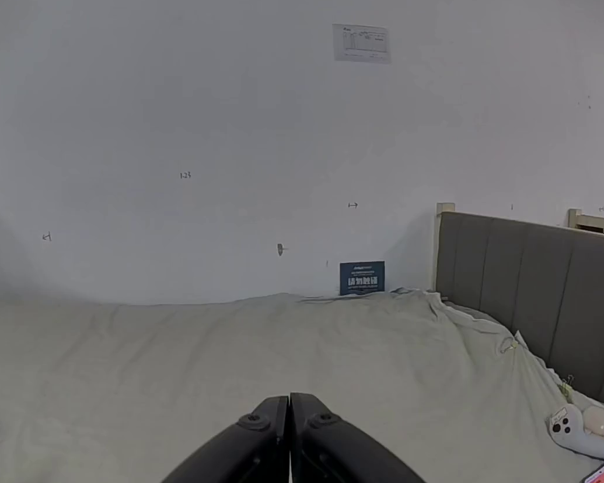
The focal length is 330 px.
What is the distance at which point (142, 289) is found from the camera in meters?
1.192

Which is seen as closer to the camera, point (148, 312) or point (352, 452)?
point (352, 452)

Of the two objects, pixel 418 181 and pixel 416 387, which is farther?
pixel 418 181

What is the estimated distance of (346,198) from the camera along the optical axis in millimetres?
1219

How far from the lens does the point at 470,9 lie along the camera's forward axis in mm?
1150

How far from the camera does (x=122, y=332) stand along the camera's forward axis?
85.1 centimetres

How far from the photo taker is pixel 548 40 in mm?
1200

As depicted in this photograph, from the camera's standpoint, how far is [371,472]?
0.196 ft

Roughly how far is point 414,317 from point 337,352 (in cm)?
30.2

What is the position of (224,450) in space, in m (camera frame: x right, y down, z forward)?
(-0.019, 0.050, 0.068)

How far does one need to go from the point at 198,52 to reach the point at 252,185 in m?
0.566

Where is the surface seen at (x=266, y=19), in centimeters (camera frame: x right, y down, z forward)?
(-13.2, -85.6, 109.4)

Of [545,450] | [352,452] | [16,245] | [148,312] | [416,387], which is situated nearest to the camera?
[352,452]

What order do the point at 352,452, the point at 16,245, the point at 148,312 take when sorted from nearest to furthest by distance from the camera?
the point at 352,452
the point at 148,312
the point at 16,245

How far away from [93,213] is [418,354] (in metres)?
1.225

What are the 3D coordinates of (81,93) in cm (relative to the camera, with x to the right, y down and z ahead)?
(-87.9, -60.4, 105.7)

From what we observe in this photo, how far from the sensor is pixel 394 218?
124.7 cm

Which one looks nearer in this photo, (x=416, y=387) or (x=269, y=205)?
(x=416, y=387)

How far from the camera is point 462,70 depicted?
1189 mm

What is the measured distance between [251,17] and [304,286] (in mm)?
1065

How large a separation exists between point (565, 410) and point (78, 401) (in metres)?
0.867

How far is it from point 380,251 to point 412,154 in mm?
402

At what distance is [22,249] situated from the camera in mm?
1111
